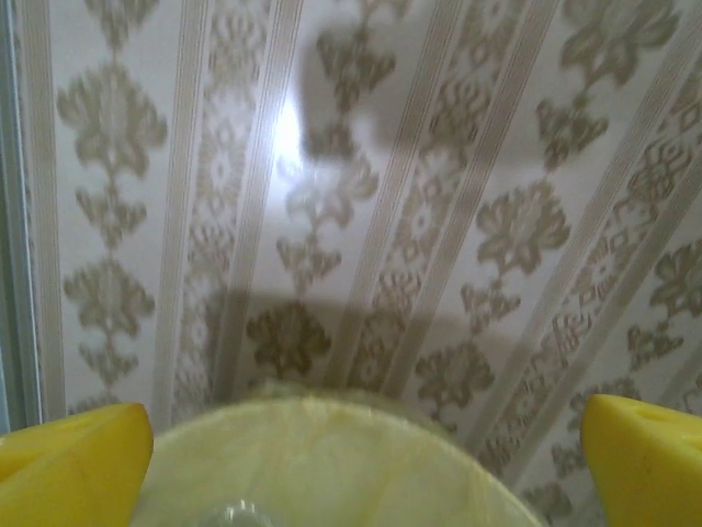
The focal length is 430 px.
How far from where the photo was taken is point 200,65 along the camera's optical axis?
25.9 centimetres

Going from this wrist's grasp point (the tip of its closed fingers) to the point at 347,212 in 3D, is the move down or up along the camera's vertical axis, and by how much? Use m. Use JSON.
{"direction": "up", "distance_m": 0.070}

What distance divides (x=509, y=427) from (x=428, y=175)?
24.4cm

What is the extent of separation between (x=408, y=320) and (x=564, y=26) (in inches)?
8.55

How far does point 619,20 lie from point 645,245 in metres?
0.151

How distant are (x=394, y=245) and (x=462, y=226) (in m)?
0.049

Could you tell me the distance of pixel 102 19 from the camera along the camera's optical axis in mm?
249

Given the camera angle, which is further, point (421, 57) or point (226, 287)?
point (226, 287)

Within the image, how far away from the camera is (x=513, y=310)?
1.078 feet

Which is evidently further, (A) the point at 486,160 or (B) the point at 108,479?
(A) the point at 486,160

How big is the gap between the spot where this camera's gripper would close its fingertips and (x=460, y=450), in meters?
0.209

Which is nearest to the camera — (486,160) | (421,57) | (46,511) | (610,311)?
(46,511)

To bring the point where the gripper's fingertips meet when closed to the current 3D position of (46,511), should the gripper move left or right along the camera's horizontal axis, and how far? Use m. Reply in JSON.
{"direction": "left", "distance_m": 0.050}

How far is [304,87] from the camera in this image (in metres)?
0.263

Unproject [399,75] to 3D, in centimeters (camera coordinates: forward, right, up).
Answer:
(25.9, 2.7, 11.5)

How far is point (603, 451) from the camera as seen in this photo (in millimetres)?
86

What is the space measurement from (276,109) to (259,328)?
0.549 feet

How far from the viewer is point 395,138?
276 mm

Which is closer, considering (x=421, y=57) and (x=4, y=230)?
(x=421, y=57)

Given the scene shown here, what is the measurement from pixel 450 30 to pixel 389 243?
5.46 inches

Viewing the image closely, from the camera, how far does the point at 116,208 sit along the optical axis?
0.299 metres

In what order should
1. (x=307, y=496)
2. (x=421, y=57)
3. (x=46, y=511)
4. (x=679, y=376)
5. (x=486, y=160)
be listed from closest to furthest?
(x=46, y=511)
(x=421, y=57)
(x=486, y=160)
(x=307, y=496)
(x=679, y=376)

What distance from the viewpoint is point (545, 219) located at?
0.974 ft

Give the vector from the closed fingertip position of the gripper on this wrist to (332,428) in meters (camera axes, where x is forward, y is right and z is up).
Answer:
(0.193, -0.016, -0.076)

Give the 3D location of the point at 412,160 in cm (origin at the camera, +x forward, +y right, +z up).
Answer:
(28.2, 3.8, 6.8)

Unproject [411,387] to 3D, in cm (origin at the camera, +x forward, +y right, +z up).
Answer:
(36.2, 4.8, -10.4)

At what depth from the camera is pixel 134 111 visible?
271 millimetres
